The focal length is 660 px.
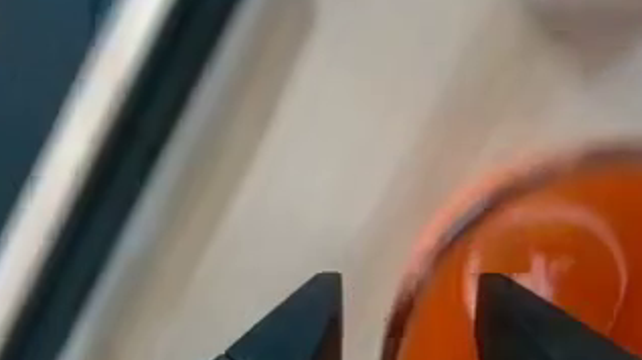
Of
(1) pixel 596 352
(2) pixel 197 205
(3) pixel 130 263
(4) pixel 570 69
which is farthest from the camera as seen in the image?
(3) pixel 130 263

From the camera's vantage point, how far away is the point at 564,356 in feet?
0.240

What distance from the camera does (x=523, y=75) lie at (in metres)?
0.203

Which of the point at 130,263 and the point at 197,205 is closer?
the point at 197,205

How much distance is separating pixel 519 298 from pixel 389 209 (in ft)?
0.397

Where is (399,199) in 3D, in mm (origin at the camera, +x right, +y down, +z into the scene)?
(26, 6, 212)

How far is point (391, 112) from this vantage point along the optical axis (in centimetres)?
21.1

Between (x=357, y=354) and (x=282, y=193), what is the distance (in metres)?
0.059

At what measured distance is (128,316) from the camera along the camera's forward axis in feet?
0.849

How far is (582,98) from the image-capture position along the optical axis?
0.658 ft

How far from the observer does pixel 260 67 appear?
234 mm

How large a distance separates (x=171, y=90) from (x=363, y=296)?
10.7 cm

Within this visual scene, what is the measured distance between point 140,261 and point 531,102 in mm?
159

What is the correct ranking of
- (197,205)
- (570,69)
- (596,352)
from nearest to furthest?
1. (596,352)
2. (570,69)
3. (197,205)

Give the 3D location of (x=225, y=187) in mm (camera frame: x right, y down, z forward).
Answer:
(-32, 2, 228)

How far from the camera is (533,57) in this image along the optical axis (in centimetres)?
20.2

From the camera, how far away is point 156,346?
230 mm

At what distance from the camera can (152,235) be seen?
25.9cm

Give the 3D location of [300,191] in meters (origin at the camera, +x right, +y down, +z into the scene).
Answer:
(-0.006, 0.004, 0.217)

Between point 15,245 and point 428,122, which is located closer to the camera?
point 428,122

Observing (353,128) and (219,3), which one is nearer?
(353,128)

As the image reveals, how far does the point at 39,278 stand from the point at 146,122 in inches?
2.95

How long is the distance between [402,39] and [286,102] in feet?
0.140
